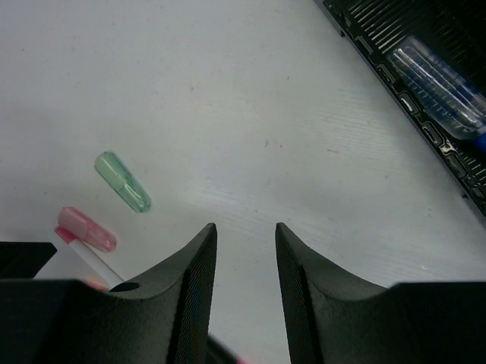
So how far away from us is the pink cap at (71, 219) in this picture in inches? Its depth is about 14.3 inches.
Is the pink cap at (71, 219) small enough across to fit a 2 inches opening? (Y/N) Y
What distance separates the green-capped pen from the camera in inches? 13.7 inches, roughly.
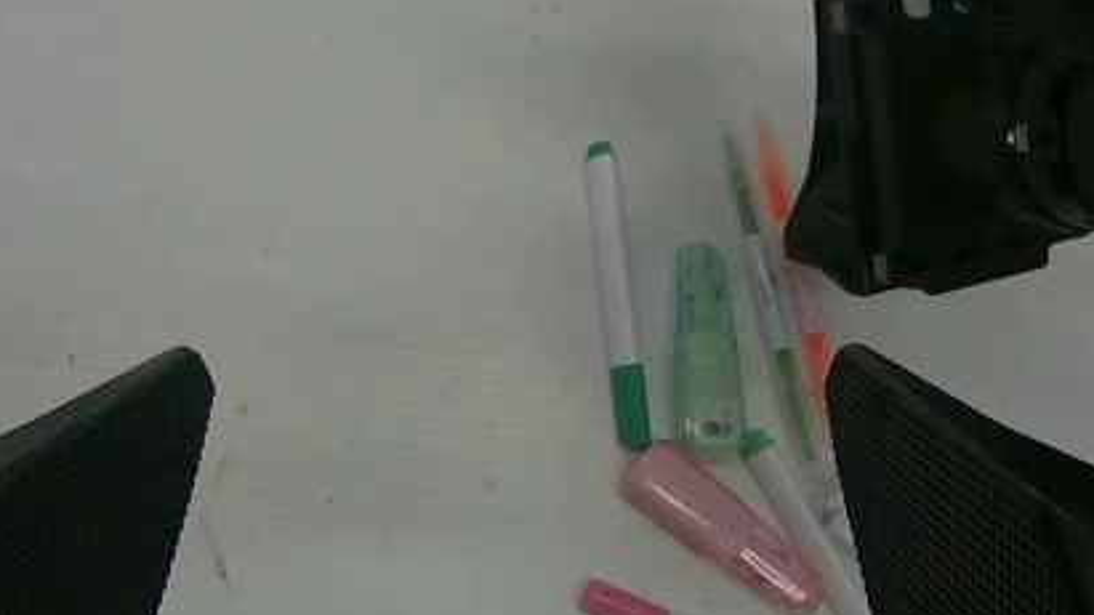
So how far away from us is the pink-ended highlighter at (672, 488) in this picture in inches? Its depth is about 14.9 inches.
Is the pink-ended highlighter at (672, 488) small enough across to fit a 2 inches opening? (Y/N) Y
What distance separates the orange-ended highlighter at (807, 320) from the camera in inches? 16.5 inches, roughly.
